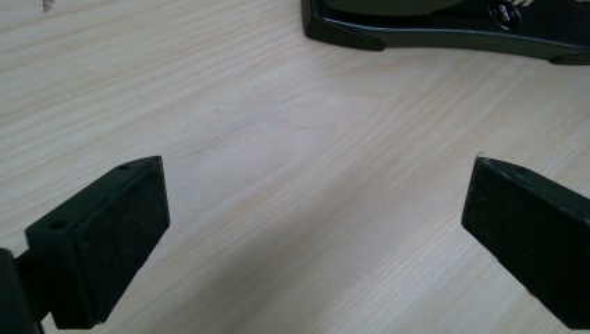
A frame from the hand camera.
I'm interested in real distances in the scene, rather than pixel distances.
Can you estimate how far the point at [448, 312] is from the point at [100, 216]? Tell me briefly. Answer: Just about 0.152 metres.
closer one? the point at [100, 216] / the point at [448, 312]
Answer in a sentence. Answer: The point at [100, 216] is nearer the lens.
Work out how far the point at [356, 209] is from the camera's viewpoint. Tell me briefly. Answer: Looks like 0.154 metres.
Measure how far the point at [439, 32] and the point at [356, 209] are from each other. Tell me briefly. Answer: approx 0.127 metres
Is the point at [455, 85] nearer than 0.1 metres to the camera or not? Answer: No.
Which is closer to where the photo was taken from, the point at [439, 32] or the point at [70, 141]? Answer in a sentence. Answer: The nearer one is the point at [70, 141].
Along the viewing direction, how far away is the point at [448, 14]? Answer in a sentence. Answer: The camera is 0.193 metres from the point at [448, 14].
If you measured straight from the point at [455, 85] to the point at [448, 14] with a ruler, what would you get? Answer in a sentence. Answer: It comes to 0.046 metres.
